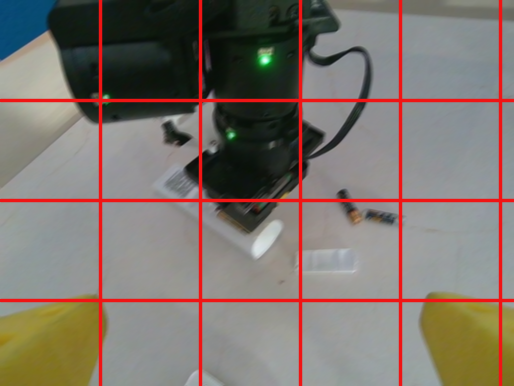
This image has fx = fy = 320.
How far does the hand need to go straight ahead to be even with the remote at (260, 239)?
20.9 cm.
